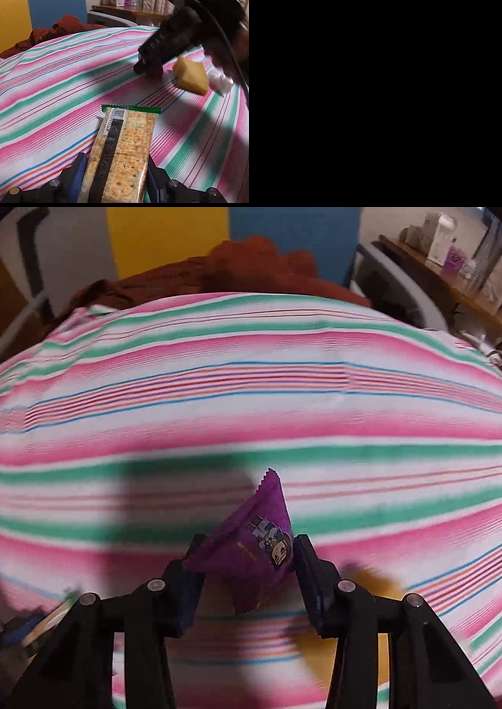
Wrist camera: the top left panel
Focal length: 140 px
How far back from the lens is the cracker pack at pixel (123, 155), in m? 0.102 m
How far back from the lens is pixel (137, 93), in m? 0.200 m
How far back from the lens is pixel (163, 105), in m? 0.188 m
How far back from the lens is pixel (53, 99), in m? 0.169 m
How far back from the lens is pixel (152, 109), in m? 0.139 m
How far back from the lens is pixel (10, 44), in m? 0.549 m
